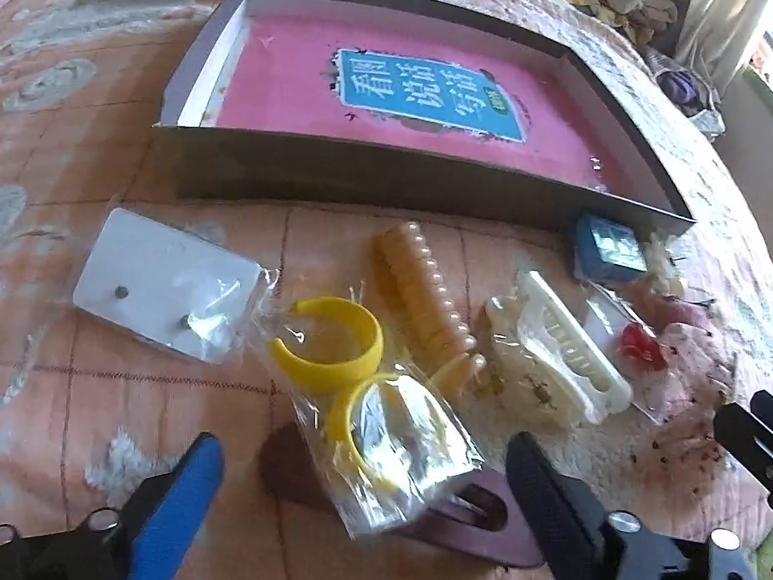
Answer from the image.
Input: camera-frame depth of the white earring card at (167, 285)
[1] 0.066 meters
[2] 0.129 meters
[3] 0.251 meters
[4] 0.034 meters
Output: 2
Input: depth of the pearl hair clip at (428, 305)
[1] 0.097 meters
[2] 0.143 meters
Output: 2
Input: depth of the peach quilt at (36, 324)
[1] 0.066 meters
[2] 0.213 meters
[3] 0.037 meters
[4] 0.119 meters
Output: 4
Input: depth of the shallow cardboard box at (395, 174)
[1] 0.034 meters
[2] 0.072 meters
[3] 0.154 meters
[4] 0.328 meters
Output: 3
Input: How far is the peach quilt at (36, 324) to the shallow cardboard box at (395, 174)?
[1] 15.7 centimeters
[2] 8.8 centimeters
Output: 1
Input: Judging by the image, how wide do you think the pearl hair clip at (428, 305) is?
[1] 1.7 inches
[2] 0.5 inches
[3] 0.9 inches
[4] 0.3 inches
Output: 3
